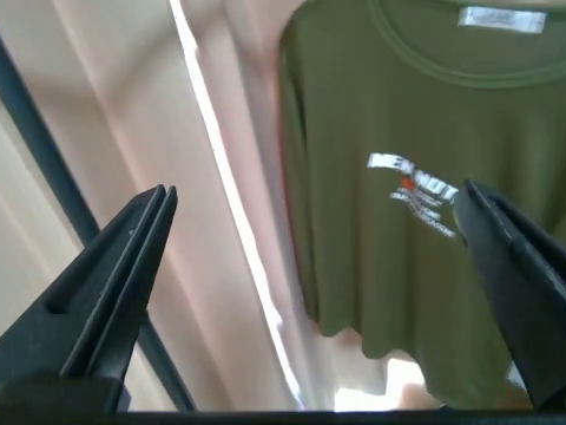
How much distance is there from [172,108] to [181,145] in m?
0.054

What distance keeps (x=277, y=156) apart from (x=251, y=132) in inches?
2.41

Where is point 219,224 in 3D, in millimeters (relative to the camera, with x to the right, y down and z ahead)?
(-98, 18, 584)

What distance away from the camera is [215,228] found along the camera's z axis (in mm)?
591

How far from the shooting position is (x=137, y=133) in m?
0.504

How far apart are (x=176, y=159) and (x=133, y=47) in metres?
0.151

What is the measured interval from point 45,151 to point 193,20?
210 millimetres

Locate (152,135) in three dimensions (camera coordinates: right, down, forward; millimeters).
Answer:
(-173, -103, 502)

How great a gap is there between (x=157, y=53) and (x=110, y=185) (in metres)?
0.201

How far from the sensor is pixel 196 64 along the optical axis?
431 millimetres

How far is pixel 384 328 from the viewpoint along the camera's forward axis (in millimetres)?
646

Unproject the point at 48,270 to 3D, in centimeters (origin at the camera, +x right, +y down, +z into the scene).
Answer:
(-34.9, 8.7, 56.1)

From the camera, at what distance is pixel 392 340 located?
65.9 cm

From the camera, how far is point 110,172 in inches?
20.53

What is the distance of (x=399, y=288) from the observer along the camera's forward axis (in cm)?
58.7

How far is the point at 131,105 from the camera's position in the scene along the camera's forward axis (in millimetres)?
474

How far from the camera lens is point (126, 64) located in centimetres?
43.6

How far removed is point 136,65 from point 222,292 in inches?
15.61
